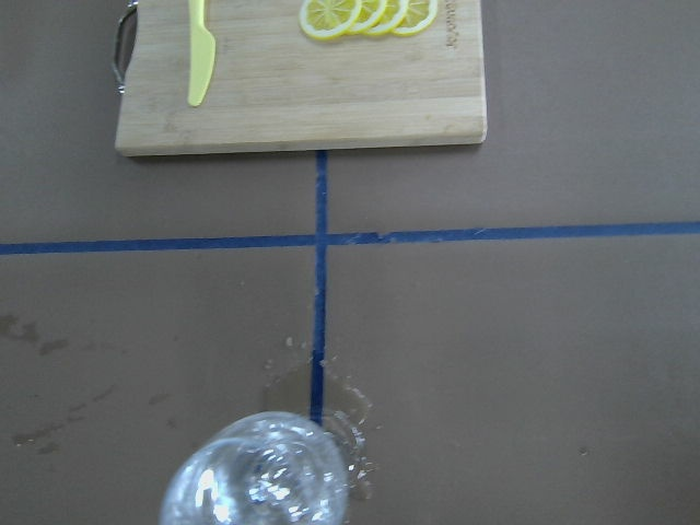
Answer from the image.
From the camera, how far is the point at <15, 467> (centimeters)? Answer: 41.3 cm
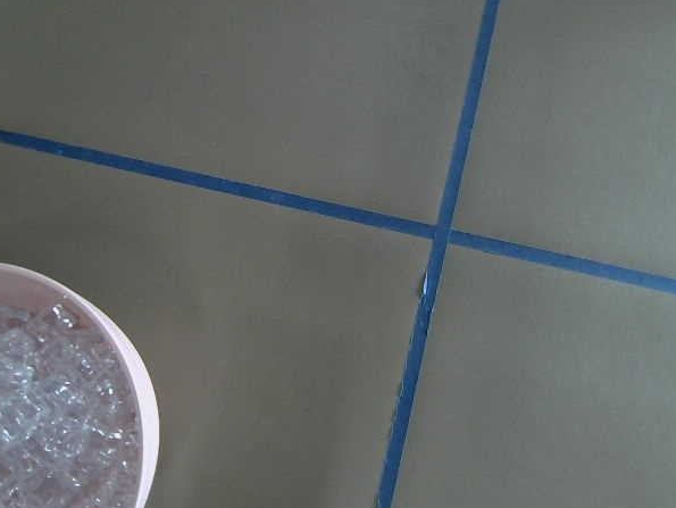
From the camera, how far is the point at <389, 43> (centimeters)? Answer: 39.6 cm
